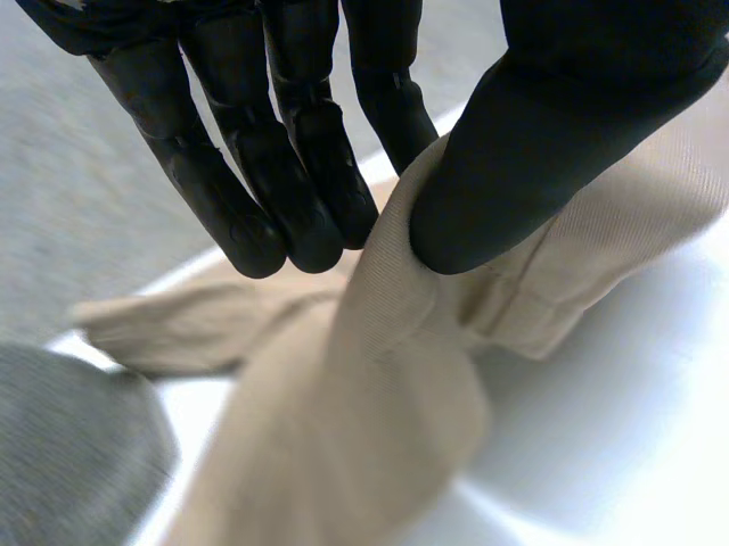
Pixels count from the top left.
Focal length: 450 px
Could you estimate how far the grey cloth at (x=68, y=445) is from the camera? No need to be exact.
11 inches from the camera.
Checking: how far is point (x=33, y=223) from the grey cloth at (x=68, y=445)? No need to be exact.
approx 14 inches
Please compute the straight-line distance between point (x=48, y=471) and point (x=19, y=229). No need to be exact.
About 15 inches.
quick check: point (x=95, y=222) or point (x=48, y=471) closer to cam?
Closer: point (x=48, y=471)
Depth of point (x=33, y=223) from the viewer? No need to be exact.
Maybe 21 inches.
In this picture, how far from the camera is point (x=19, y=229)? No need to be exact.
About 20 inches from the camera.
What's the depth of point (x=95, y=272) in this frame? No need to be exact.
It's about 23 inches away.
